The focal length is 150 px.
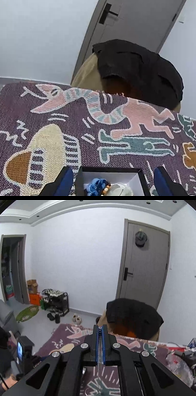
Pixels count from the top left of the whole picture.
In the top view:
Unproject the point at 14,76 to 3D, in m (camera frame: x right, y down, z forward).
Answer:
(-0.996, -0.304, 1.589)

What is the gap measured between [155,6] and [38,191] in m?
1.813

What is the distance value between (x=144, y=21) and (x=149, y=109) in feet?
4.556

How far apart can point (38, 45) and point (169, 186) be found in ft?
5.469

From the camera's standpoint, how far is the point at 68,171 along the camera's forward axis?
10.1 centimetres

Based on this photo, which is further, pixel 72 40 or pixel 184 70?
pixel 72 40

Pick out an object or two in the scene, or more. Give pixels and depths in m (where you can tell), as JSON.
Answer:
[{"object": "blue beaded bracelet", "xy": [95, 191]}, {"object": "patterned purple cloth", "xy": [72, 130], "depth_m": 0.328}, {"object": "black garment", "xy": [135, 70], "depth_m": 0.635}]

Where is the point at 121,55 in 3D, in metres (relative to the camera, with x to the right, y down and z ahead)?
(0.094, -0.187, 0.624)

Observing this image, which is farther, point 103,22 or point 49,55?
point 49,55

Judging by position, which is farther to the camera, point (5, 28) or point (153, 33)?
point (153, 33)

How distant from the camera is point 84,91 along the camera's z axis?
423 mm

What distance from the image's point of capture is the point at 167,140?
0.401 m

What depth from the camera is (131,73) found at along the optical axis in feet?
2.032

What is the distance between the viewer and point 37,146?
0.857ft

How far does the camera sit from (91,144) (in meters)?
0.309

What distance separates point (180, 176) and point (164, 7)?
5.688 feet

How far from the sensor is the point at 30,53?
148.1 centimetres

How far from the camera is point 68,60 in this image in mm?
1629
